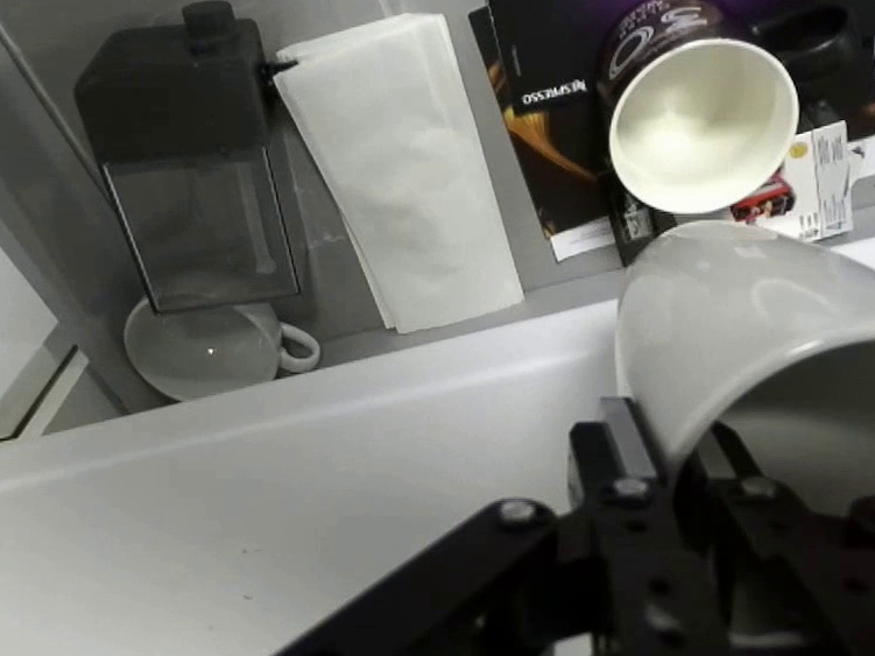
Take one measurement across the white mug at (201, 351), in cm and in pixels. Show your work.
Real size ≈ 12.4 cm
Edge pixels: (127, 349), (320, 356)
Size in the image = sqrt((320 - 127)^2 + (356 - 349)^2) = 193 px
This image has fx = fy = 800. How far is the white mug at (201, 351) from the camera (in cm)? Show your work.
Distance = focal length * real size / size in the image = 800 * 12.4 / 193 = 51.4 cm
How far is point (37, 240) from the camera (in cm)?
47.1
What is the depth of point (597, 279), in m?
0.541
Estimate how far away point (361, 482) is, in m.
0.387
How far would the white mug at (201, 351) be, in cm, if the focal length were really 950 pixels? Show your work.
Distance = focal length * real size / size in the image = 950 * 12.4 / 193 = 61.0 cm
